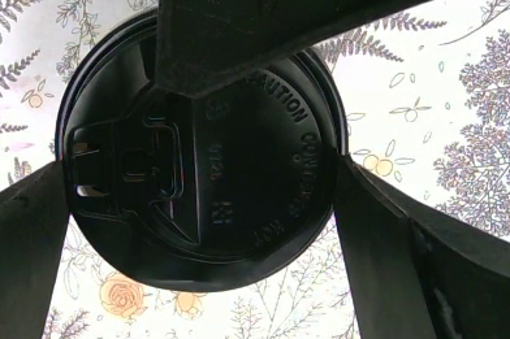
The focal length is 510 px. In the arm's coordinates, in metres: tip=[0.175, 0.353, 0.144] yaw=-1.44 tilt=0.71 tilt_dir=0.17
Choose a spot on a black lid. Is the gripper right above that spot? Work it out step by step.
Black lid: at (199, 195)
Where the gripper would land: (202, 172)
Offset right in the image ≈ -0.001 m
Offset up in the image ≈ -0.005 m
Image right, in the arm's axes = (cos(yaw), sin(yaw)) = (cos(-1.44), sin(-1.44)) = (0.130, -0.991)
Image up, in the arm's axes = (-sin(yaw), cos(yaw)) = (0.991, 0.130)
Move = offset right × image right + offset up × image up = -0.001 × (0.130, -0.991) + (-0.005) × (0.991, 0.130) = (-0.005, 0.000) m
Target = tip + move = (0.175, 0.353) + (-0.005, 0.000) = (0.170, 0.353) m
Distance to move = √((-0.005)² + 0.000²) = 0.005 m
Lined up (within 0.02 m)? 0.005 < 0.02, so yes
